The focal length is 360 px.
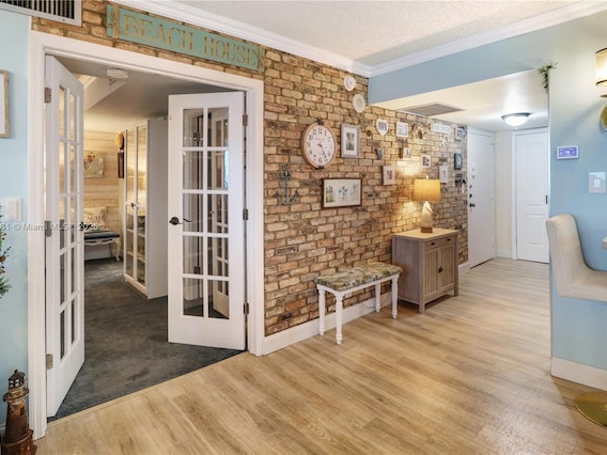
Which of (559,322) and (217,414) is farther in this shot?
(559,322)

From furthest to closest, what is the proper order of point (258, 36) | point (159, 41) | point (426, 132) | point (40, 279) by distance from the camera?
point (426, 132), point (258, 36), point (159, 41), point (40, 279)

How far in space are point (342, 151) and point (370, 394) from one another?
86.1 inches

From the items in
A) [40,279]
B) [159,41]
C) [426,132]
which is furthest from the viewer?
[426,132]

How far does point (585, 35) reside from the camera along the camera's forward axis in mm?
2414

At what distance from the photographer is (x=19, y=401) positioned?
70.7 inches

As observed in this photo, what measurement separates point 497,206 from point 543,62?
4336 millimetres

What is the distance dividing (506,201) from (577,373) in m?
4.49

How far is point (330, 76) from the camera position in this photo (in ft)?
11.2

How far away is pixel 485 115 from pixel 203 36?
12.1ft

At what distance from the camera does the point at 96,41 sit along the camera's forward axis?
2129 millimetres

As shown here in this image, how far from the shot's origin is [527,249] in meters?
6.19

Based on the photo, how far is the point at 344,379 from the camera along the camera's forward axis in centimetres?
255

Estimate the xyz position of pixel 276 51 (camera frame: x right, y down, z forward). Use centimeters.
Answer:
(-22, -145, 297)

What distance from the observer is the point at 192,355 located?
2.94 metres

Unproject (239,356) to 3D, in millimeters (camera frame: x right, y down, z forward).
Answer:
(-514, 1041, 2914)

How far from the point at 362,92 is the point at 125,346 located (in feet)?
10.9

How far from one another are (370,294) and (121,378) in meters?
2.45

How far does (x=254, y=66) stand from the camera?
9.28 feet

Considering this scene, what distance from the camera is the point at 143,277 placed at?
4676mm

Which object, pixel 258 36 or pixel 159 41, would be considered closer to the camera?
pixel 159 41

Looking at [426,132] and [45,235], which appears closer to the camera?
[45,235]

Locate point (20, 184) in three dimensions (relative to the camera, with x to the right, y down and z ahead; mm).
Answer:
(-1492, -228, 1902)
